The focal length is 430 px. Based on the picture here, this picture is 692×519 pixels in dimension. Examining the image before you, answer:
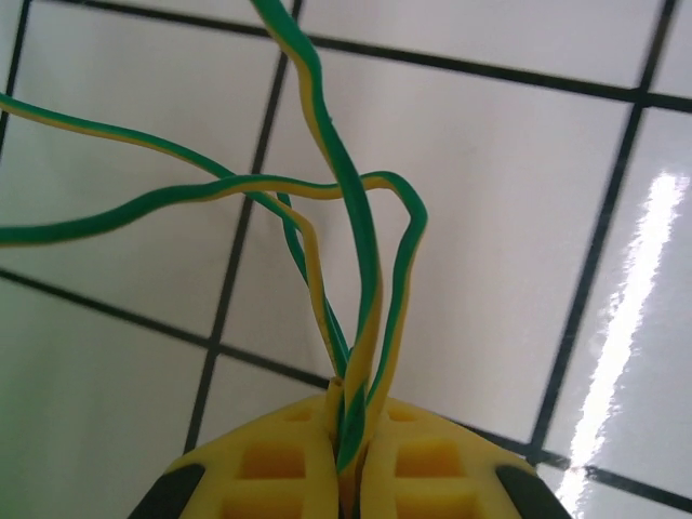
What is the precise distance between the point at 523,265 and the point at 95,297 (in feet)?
0.455

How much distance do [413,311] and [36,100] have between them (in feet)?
0.492

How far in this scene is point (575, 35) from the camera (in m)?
0.114

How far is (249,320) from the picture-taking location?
5.31 inches

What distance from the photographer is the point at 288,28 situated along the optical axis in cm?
12.9

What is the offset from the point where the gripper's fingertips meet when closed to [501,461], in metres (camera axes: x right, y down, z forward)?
(0.023, -0.004, -0.029)

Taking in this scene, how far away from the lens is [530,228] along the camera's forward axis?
0.385 feet

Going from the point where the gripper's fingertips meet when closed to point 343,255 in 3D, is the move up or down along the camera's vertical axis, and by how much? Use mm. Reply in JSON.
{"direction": "up", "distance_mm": 36}

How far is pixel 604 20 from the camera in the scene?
11.3 centimetres

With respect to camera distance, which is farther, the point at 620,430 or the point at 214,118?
the point at 214,118

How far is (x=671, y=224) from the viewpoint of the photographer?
0.110m

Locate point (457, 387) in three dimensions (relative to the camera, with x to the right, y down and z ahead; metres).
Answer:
(0.033, 0.036, 0.122)

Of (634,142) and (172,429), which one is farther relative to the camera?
(172,429)

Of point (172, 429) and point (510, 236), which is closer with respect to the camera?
point (510, 236)

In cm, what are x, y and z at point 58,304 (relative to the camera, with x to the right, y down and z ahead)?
(-10.1, 1.5, 15.0)

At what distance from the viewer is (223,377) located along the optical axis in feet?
0.450

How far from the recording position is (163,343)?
0.141m

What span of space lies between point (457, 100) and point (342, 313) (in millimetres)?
70

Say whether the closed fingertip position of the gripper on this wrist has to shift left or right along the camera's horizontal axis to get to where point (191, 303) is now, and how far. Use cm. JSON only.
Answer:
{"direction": "left", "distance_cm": 5.1}

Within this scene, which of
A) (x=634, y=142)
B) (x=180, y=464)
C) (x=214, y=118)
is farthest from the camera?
(x=214, y=118)

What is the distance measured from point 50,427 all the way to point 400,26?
0.585 feet

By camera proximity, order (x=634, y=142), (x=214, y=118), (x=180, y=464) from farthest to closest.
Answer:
(x=214, y=118) → (x=634, y=142) → (x=180, y=464)

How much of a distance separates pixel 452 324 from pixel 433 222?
3.0 cm

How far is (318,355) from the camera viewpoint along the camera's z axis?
0.131 meters

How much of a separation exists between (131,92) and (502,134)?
120 mm

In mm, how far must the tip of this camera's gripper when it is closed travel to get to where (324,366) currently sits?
37

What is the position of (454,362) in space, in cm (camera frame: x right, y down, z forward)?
(3.2, 2.9, 12.2)
